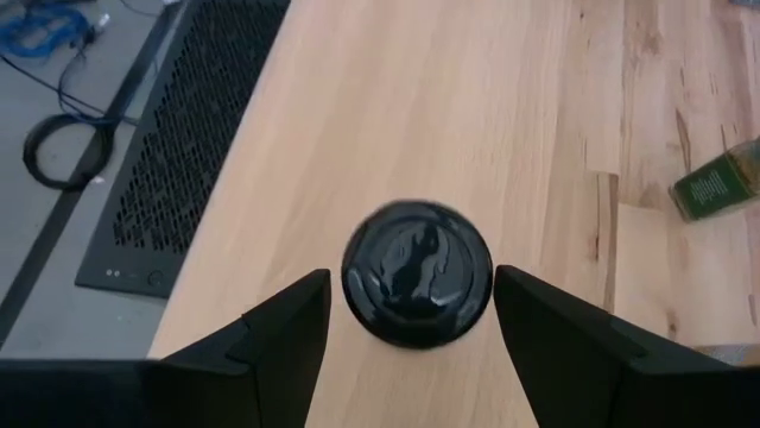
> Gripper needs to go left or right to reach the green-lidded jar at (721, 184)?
I'm going with right.
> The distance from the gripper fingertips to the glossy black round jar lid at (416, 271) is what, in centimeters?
Something like 1.9 cm.
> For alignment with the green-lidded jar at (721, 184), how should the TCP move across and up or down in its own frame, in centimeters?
Move 27.7 cm right and 2.9 cm down.
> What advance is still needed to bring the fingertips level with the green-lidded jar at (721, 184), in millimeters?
219 mm more.
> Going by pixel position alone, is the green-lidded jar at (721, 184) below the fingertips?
No.
